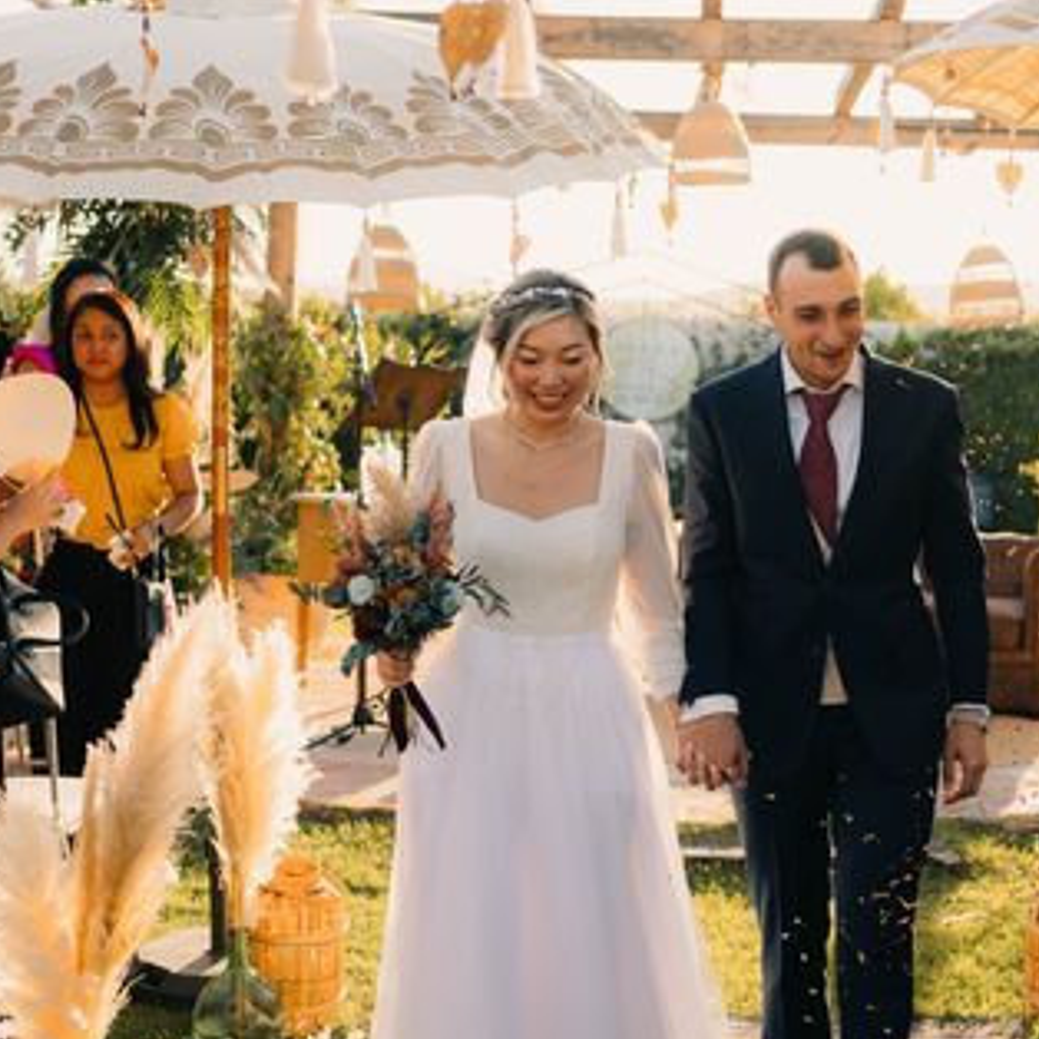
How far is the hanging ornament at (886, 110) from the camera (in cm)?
689.1
